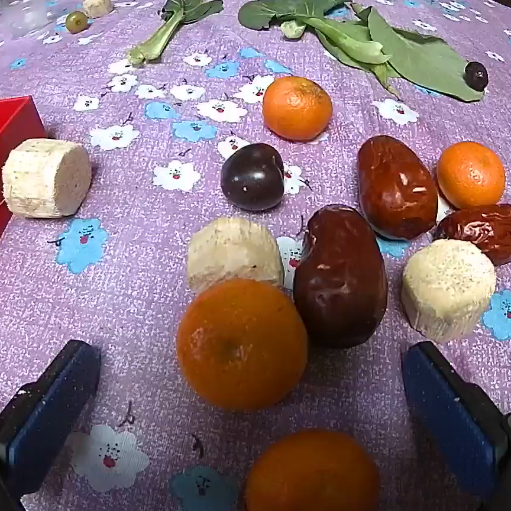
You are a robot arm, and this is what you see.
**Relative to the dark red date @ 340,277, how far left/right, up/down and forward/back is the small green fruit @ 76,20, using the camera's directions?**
19.2 cm to the left; 21.8 cm up; 17.4 cm forward

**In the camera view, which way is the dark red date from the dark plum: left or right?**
Right

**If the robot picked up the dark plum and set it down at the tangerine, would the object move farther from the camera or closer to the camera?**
Closer

